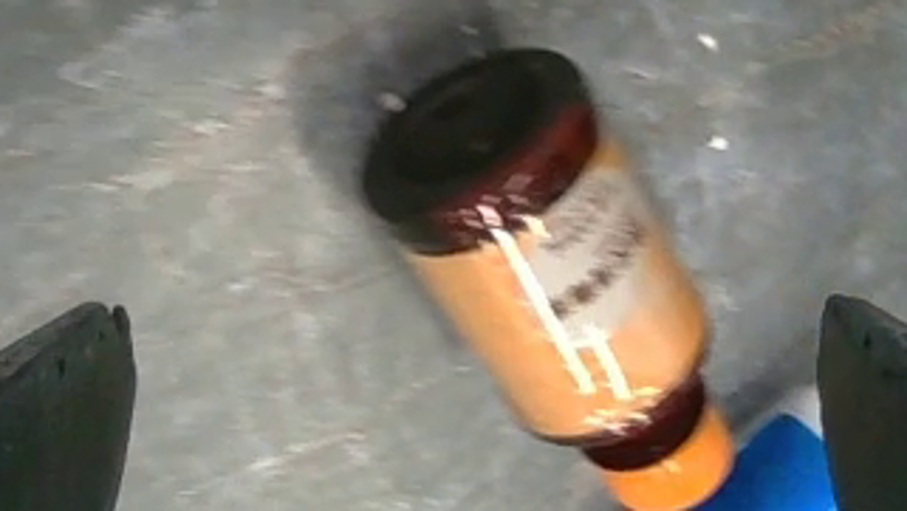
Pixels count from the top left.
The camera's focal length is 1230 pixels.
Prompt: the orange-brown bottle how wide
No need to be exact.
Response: 0.04 m

